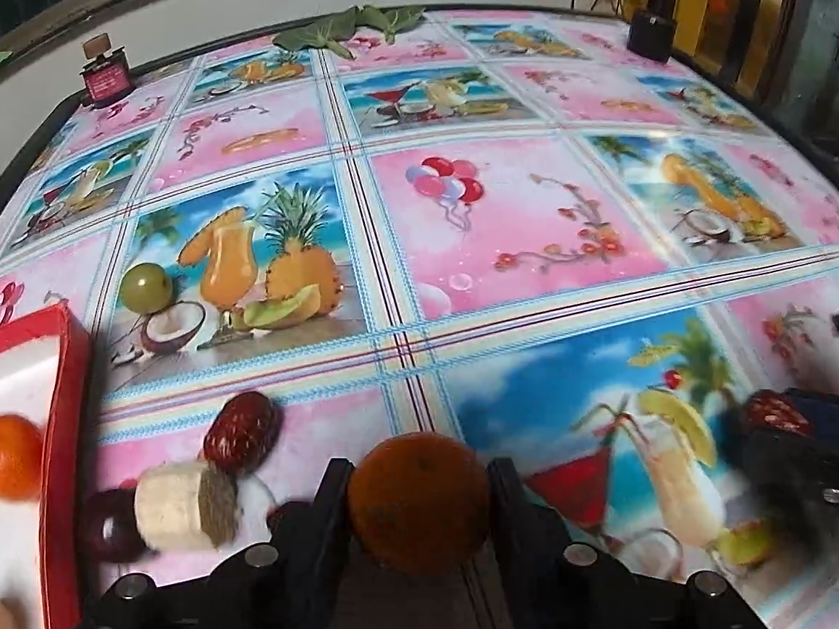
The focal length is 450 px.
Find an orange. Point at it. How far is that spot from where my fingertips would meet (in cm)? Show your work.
Where the fingertips would meet: at (418, 471), depth ≈ 13.1 cm
Orange: at (419, 494), depth ≈ 9.8 cm
Ahead = object depth − fingertip depth = 9.8 − 13.1 = -3.3 cm
Right of the fingertips ≈ 0.0 cm
Down from the fingertips ≈ -0.3 cm
Straight-line distance = √(ahead² + right² + down²) = √((-3.3)² + 0.0² + (-0.3)²) = 3.3 cm
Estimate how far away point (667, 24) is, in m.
0.36
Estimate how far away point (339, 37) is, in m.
0.40
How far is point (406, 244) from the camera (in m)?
0.20
